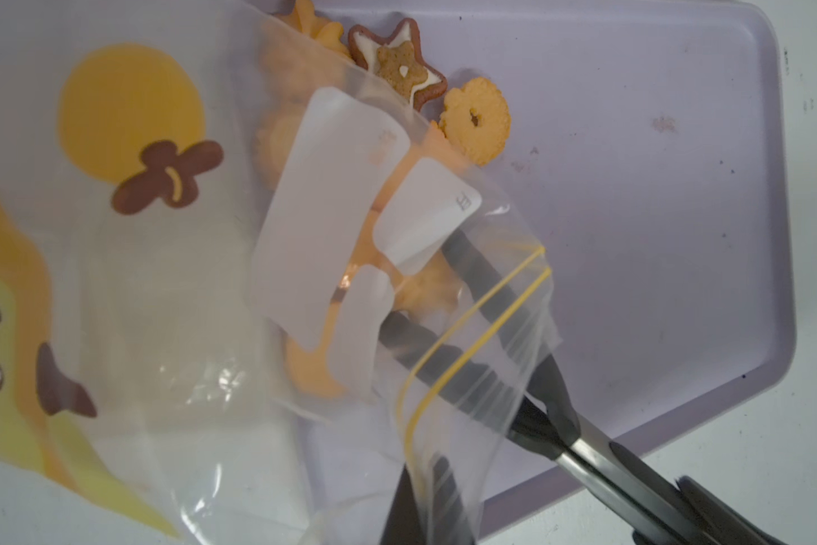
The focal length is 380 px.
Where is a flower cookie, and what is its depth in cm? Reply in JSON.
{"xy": [473, 123], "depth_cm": 20.8}
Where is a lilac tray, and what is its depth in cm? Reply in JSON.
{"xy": [639, 168], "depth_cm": 26.0}
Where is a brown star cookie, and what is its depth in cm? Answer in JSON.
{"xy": [402, 69], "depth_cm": 18.5}
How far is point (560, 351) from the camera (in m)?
0.24
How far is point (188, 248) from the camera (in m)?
0.16
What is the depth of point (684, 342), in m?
0.28
